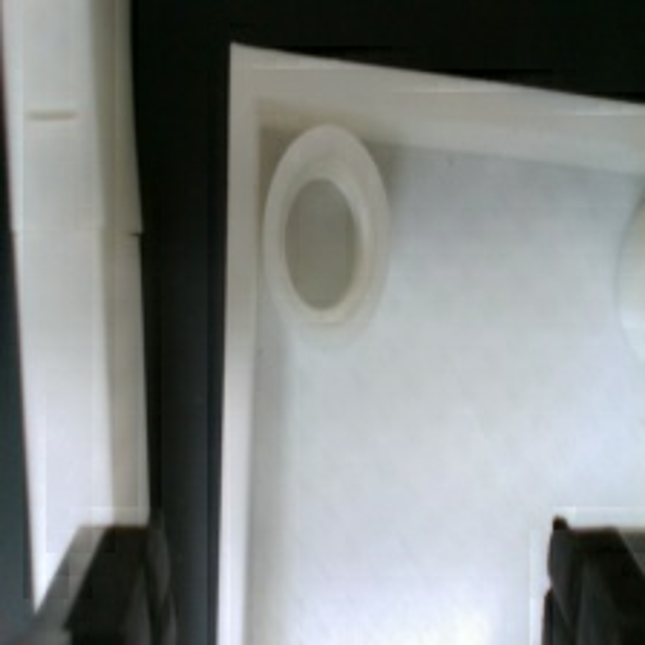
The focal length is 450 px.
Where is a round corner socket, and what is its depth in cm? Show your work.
Location: (326, 226)
Endpoints: (263, 234), (387, 234)
Span in pixels = 387 − 263 = 124 px
Physical span ≈ 3.6 cm
Depth = focal length × physical span ÷ span in pixels = 450 × 3.6 ÷ 124 = 13.1 cm
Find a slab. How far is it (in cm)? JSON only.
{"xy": [462, 404], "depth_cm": 13.9}
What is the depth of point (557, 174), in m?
0.139
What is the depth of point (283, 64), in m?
0.130
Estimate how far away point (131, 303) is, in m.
0.124
